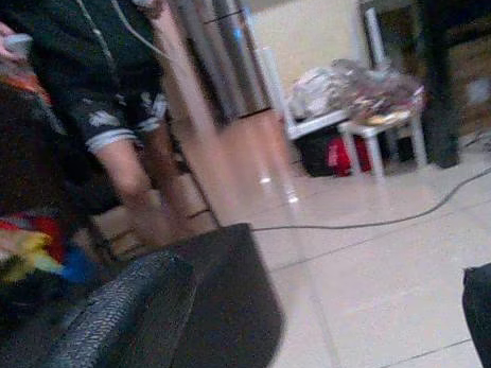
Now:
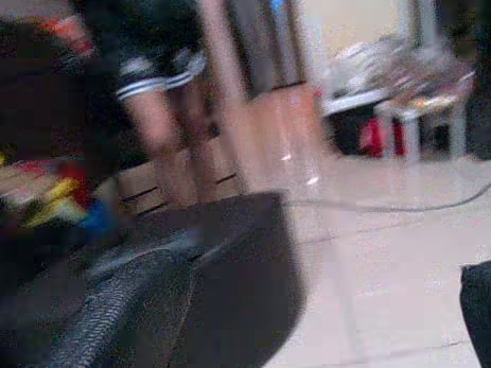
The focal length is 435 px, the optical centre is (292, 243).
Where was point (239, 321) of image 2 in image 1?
[218, 354]
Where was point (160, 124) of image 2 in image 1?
[130, 167]
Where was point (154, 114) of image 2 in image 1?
[123, 158]
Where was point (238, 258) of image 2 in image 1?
[210, 293]
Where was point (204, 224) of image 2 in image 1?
hidden
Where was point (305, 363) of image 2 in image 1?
out of view
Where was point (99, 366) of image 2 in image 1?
on the gripper
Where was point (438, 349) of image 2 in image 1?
[414, 358]
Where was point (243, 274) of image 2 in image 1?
[217, 307]
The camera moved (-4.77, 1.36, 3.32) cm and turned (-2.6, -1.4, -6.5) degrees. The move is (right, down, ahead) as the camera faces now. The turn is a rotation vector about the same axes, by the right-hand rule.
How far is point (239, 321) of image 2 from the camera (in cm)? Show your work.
Match in image 1: (218, 354)
Lens distortion: small
Corrected for the turn = (218, 354) rotated by (2.6, 1.4, 6.5) degrees = (219, 325)
Disparity in x = 219 - 239 = -20 px
Pixels from centre = 219 - 292 = -73 px
Depth = (focal length * move right - pixels from centre * move ahead) / disparity = (435 * (-4.77) - (-73) * 3.32) / (-20) = (-2074.95 - (-242.36)) / (-20) = -1832.59 / (-20) = 91.6 cm
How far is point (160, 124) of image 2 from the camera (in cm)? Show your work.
Match in image 1: (130, 167)
Lens distortion: small
Corrected for the turn = (130, 167) rotated by (2.6, 1.4, 6.5) degrees = (151, 130)
Disparity in x = 151 - 160 = -9 px, too small to triangulate
Estimated depth ≈ 113.6 cm
